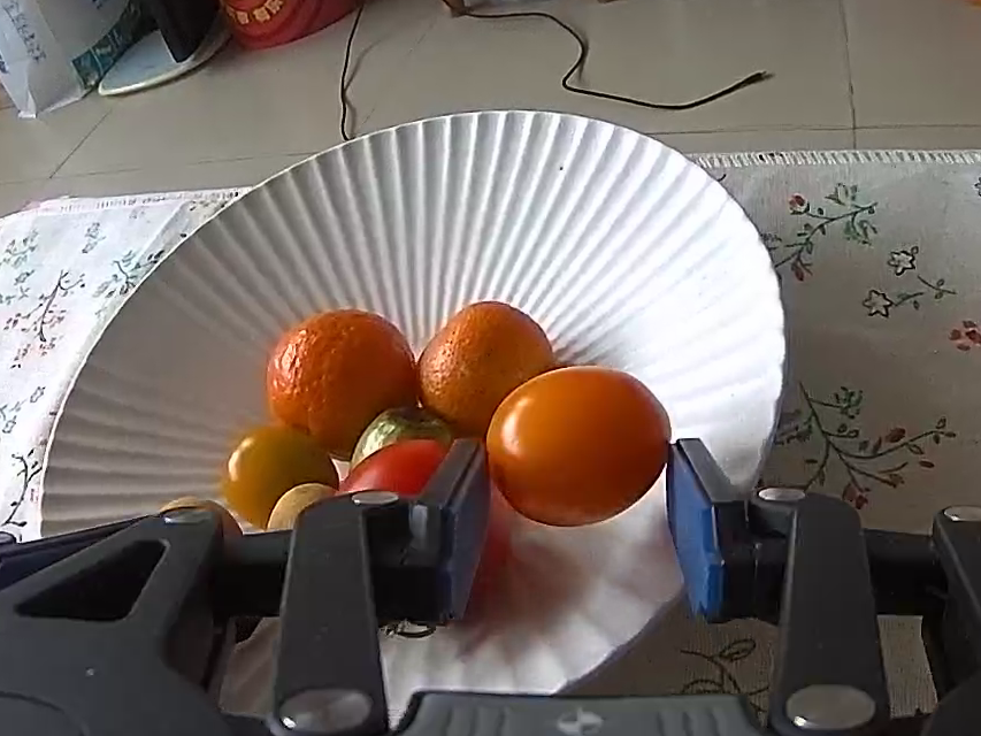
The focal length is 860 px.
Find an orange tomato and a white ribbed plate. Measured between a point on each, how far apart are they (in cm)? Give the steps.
Orange tomato: at (580, 442), depth ≈ 13.3 cm
White ribbed plate: at (580, 223), depth ≈ 25.4 cm
Difference in the image plane ≈ 4.0 cm
Depth difference = 25.4 − 13.3 = 12.1 cm
Total distance = √(difference in the image plane² + depth difference²) = √(4.0² + 12.1²) = 12.7 cm
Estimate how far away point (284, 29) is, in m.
1.26
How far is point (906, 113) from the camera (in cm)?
84.2
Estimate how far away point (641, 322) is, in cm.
22.3
